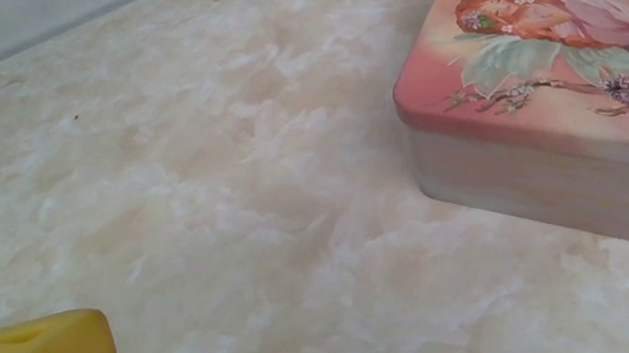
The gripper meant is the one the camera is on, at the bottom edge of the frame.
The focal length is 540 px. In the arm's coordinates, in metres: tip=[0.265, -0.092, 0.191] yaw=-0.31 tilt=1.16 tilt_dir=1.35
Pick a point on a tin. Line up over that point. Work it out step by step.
Tin: at (613, 48)
Going straight down, the gripper lands: below the picture
Gap right in the picture ≈ 0.096 m
Gap up in the picture ≈ 0.164 m
Picture right, in the arm's axes = (cos(yaw), sin(yaw)) = (cos(-0.31), sin(-0.31)) = (0.952, -0.305)
Picture up, in the arm's axes = (-sin(yaw), cos(yaw)) = (0.305, 0.952)
Move = gap right × picture right + gap up × picture up = 0.096 × (0.952, -0.305) + 0.164 × (0.305, 0.952) = (0.141, 0.127) m
Target = tip + move = (0.265, -0.092) + (0.141, 0.127) = (0.406, 0.035) m
Distance to move = √(0.141² + 0.127²) = 0.190 m
Lined up before the move (within 0.02 m)? 0.190 ≥ 0.02, so no
